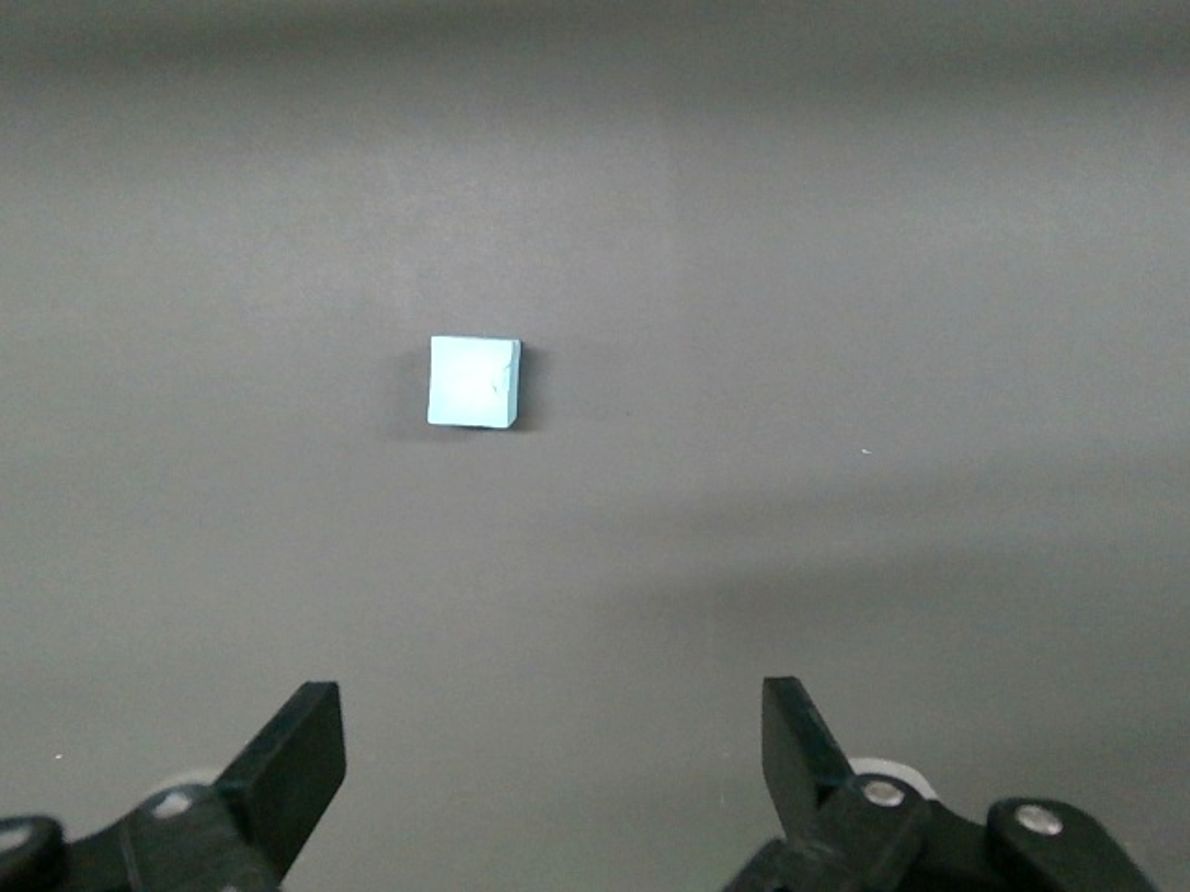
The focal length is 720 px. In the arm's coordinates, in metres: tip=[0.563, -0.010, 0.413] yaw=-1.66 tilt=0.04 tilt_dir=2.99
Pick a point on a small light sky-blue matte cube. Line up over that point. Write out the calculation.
Small light sky-blue matte cube: pixel (473, 370)
Where the gripper would land: (589, 467)
Gap right in the image ≈ -0.080 m
Gap up in the image ≈ 0.079 m
Image right, in the arm's axes = (cos(yaw), sin(yaw)) = (cos(-1.66), sin(-1.66)) = (-0.089, -0.996)
Image up, in the arm's axes = (-sin(yaw), cos(yaw)) = (0.996, -0.089)
Move = gap right × image right + gap up × image up = -0.080 × (-0.089, -0.996) + 0.079 × (0.996, -0.089) = (0.086, 0.073) m
Target = tip + move = (0.563, -0.010) + (0.086, 0.073) = (0.649, 0.063) m
Distance to move = √(0.086² + 0.073²) = 0.113 m
Lined up before the move (within 0.02 m)? 0.113 ≥ 0.02, so no
